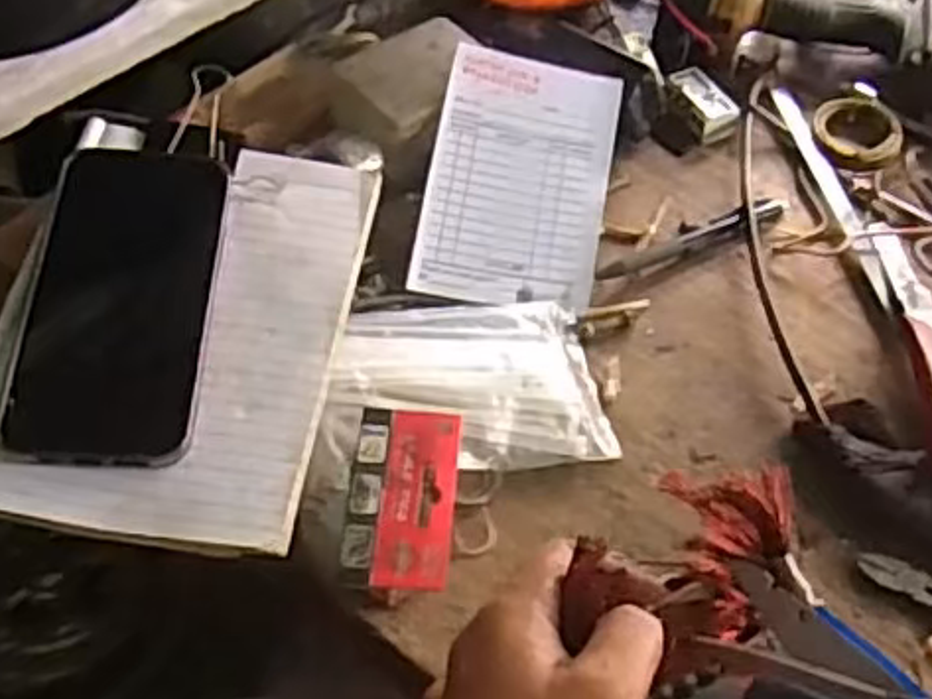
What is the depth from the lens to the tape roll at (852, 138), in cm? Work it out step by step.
Edge pixels: (813, 132), (904, 132)
Physical size across the line of sight ≈ 5.8 cm
Apparent size = 904 - 813 = 91 px
Focal length ≈ 1110 px
Distance = focal length * physical size / apparent size = 1110 * 5.8 / 91 = 70.7 cm
